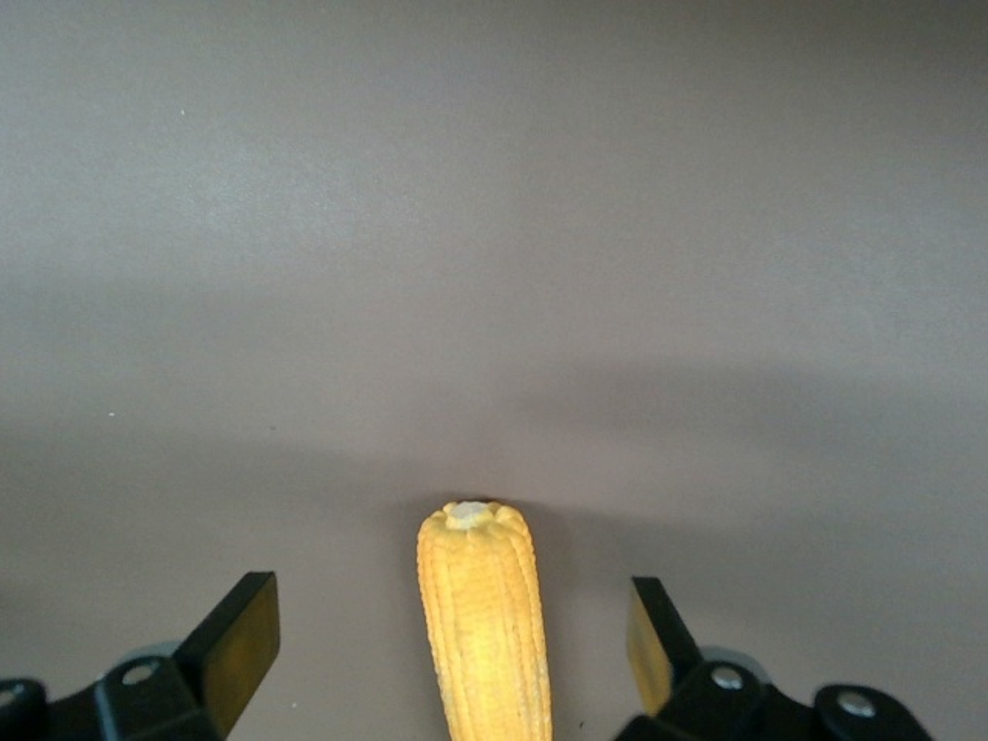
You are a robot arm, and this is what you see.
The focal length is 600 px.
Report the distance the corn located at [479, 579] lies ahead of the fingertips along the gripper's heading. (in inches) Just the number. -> 3.0
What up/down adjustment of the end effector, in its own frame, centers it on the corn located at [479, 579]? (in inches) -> down 1.3
